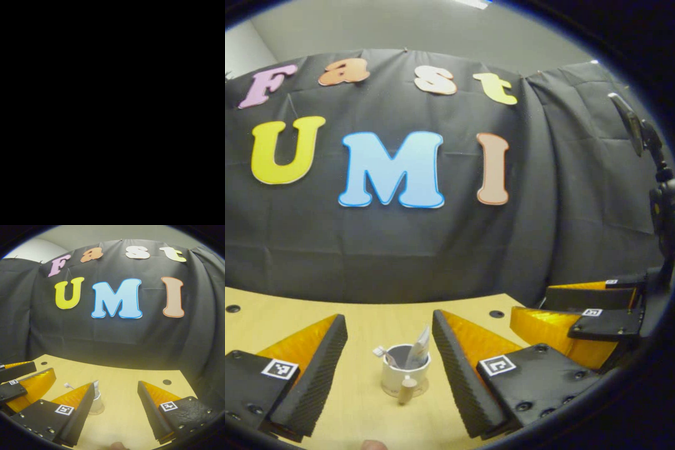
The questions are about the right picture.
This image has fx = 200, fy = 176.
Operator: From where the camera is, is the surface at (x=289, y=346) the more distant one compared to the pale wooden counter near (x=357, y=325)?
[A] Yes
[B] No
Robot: B
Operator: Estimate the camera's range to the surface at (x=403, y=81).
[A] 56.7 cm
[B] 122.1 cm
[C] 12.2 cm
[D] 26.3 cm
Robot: A
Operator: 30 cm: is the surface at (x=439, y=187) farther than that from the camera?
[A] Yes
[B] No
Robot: A
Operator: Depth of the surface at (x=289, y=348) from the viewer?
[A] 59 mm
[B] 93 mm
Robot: A
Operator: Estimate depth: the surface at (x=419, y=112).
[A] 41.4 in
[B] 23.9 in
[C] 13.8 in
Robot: B
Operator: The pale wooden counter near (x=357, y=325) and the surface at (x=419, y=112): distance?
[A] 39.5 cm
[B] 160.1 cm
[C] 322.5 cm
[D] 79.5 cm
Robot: D
